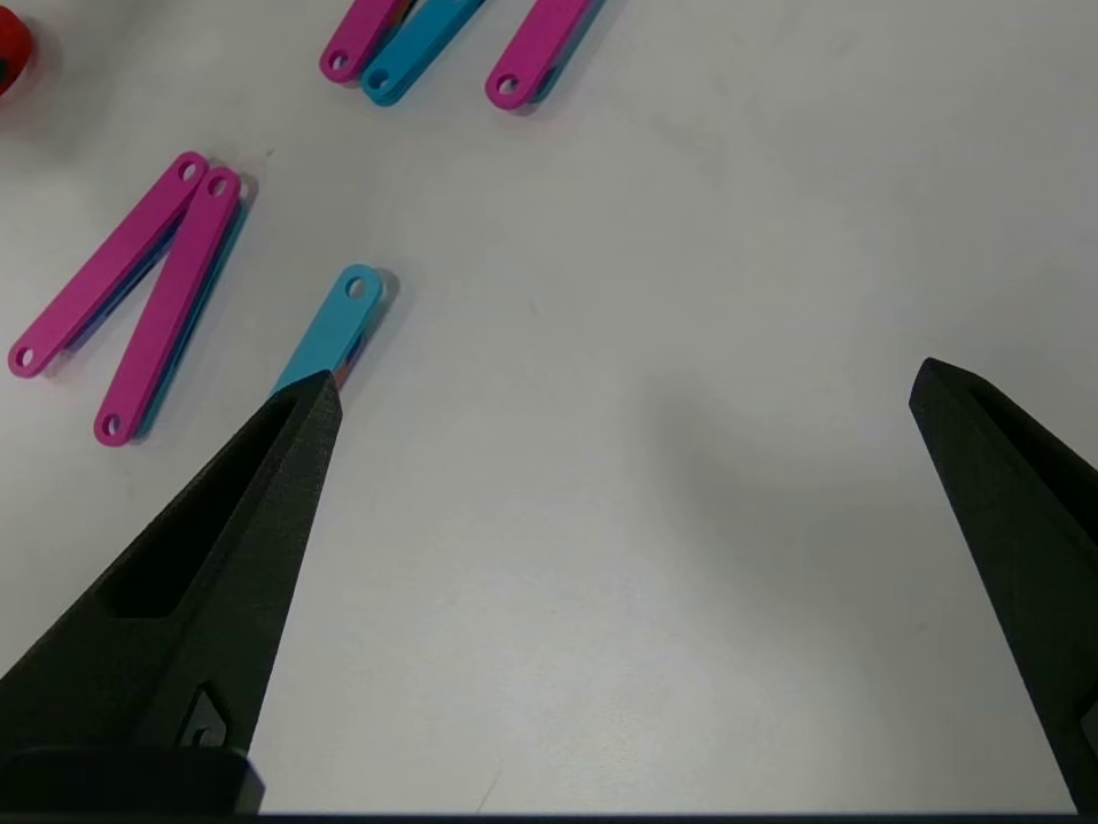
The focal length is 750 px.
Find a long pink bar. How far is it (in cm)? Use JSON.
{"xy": [76, 305], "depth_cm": 33.1}
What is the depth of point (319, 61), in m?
0.33
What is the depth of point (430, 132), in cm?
31.4
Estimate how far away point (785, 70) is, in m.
0.28
